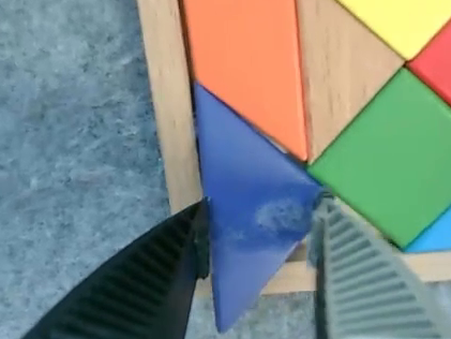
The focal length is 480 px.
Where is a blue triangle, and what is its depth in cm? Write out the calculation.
Location: (262, 197)
Edge pixels: (208, 208), (315, 197)
Span in the image = sqrt((315 - 208)^2 + (208 - 197)^2) = 108 px
Actual span ≈ 2.9 cm
Distance = focal length * actual span / span in the image = 480 * 2.9 / 108 = 12.9 cm
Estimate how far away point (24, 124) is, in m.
0.131
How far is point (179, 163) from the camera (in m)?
0.131
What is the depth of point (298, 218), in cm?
13.0
